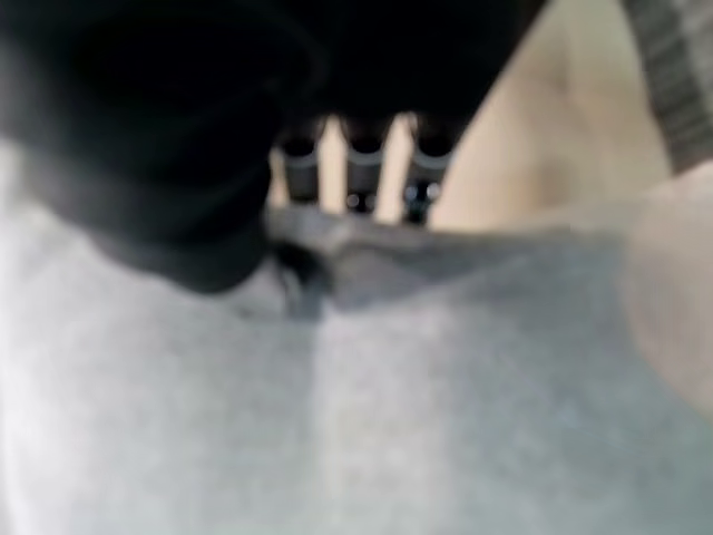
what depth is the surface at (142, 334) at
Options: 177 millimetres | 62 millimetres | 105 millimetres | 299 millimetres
105 millimetres

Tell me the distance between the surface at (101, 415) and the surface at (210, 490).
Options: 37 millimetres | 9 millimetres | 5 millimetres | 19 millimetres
37 millimetres

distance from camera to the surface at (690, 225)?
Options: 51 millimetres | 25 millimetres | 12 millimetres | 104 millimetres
104 millimetres

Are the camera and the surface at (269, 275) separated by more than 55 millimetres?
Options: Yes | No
Yes

